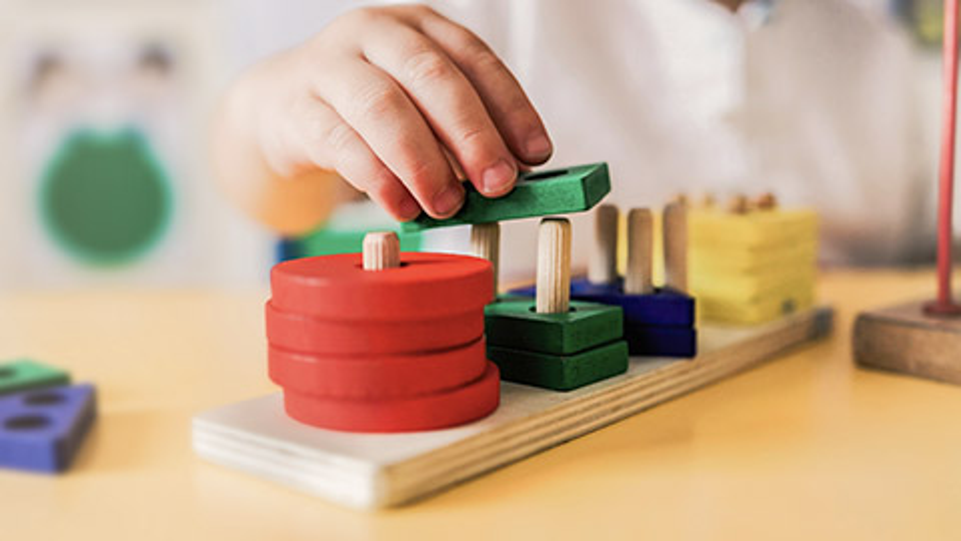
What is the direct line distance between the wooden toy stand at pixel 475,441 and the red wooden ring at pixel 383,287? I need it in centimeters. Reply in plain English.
A string stretched from the wooden toy stand at pixel 475,441 to the red wooden ring at pixel 383,287 would measure 5.0 cm.
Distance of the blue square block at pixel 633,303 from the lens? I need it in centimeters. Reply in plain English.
The range from the camera to the blue square block at pixel 633,303 is 46.7 cm.
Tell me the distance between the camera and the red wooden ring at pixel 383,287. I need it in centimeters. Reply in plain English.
The distance between the camera and the red wooden ring at pixel 383,287 comes out to 36.6 cm.
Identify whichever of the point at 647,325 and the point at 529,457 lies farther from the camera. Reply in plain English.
Out of the point at 647,325 and the point at 529,457, the one further from the camera is the point at 647,325.
